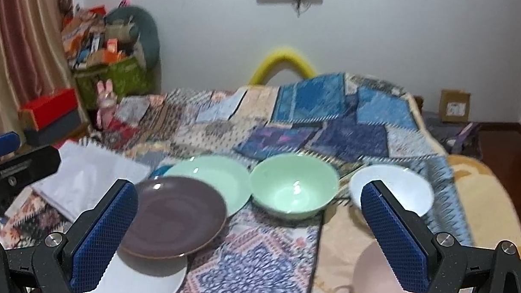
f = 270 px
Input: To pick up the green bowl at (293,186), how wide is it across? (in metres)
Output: 0.140 metres
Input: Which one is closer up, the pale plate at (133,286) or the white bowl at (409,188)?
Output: The pale plate
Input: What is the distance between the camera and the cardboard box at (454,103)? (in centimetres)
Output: 122.5 centimetres
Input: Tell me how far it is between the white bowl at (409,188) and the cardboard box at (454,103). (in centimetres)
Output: 128.1 centimetres
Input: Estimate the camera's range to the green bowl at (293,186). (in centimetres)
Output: 46.0 centimetres
